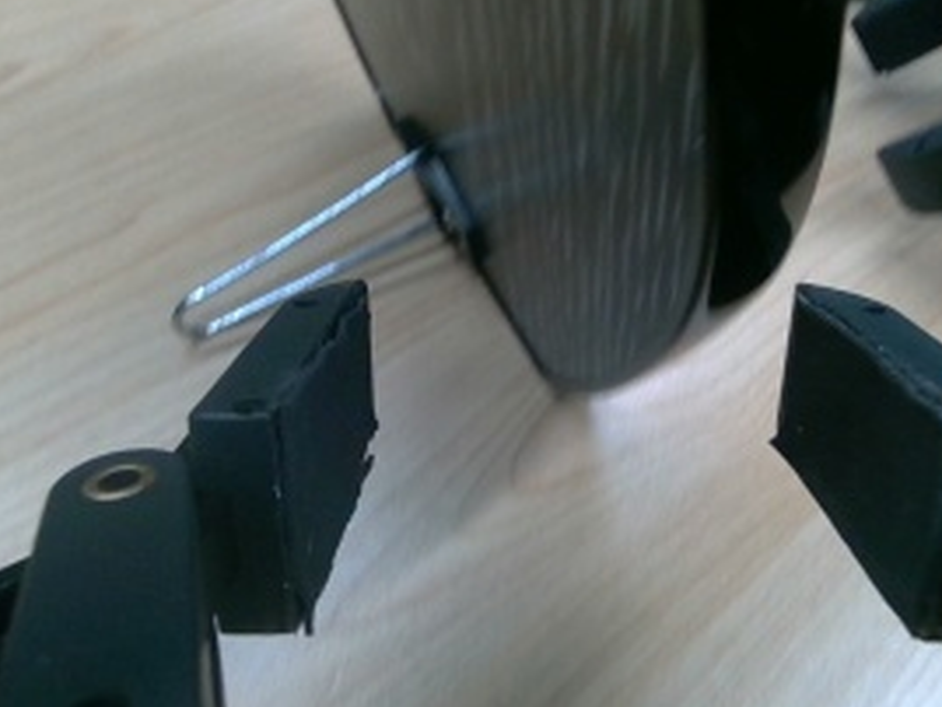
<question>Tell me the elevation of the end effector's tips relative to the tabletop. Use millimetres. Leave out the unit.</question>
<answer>60</answer>
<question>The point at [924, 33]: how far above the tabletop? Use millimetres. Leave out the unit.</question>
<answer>19</answer>
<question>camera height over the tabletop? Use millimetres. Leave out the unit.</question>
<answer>152</answer>
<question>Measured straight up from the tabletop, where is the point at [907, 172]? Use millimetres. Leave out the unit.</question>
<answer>26</answer>
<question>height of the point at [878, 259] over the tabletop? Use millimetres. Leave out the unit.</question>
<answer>0</answer>
